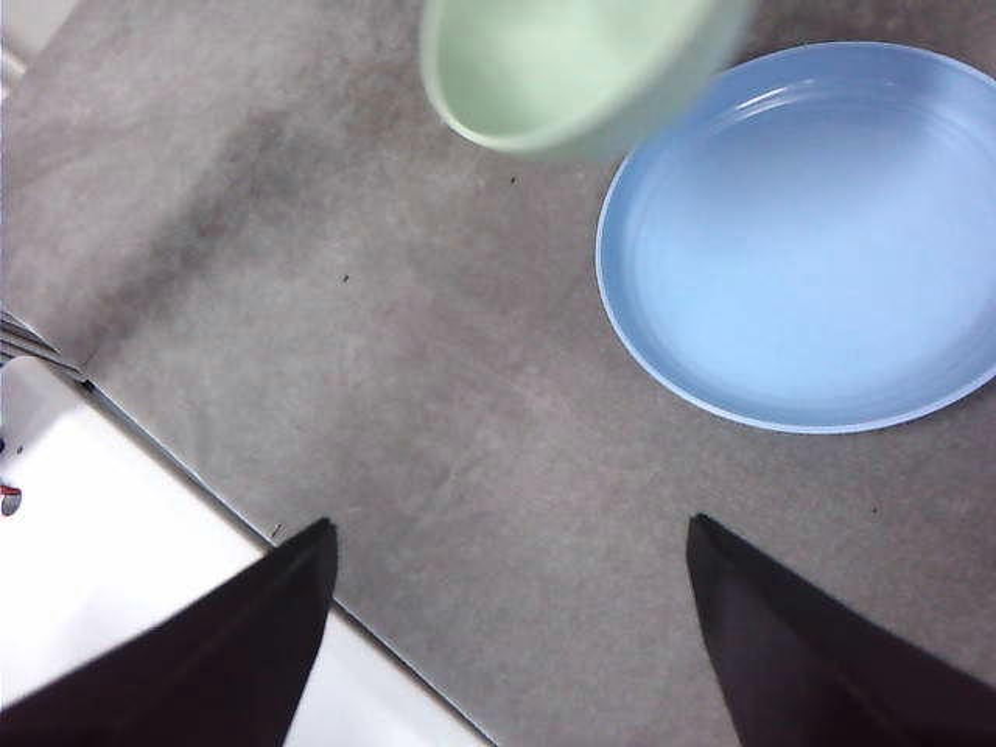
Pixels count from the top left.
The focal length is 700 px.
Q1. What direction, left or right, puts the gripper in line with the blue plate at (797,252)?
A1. Right.

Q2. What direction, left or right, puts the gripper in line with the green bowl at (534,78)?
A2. Right.

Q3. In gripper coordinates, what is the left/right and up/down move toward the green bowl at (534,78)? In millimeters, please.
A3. 12 millimeters to the right, 82 millimeters up.

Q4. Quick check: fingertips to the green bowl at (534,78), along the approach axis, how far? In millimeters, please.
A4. 286 millimeters.

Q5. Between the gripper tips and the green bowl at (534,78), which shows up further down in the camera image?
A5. The gripper tips.

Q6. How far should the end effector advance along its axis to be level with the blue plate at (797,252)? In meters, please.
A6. 0.239 meters.

